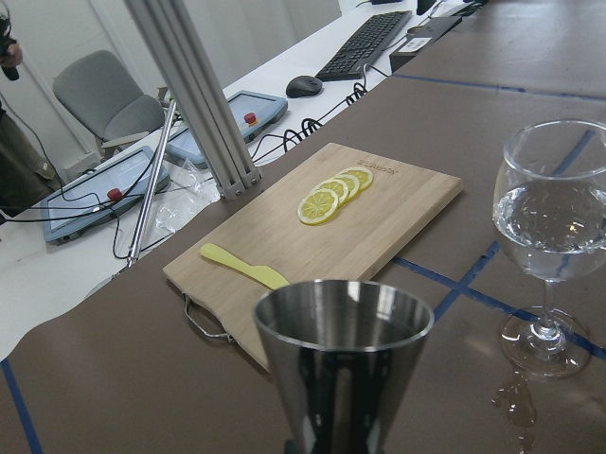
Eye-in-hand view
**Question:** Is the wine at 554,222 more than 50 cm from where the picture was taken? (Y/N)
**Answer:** N.

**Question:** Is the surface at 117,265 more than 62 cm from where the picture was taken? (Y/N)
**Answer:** Y.

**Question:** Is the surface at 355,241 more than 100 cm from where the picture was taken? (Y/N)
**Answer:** N.

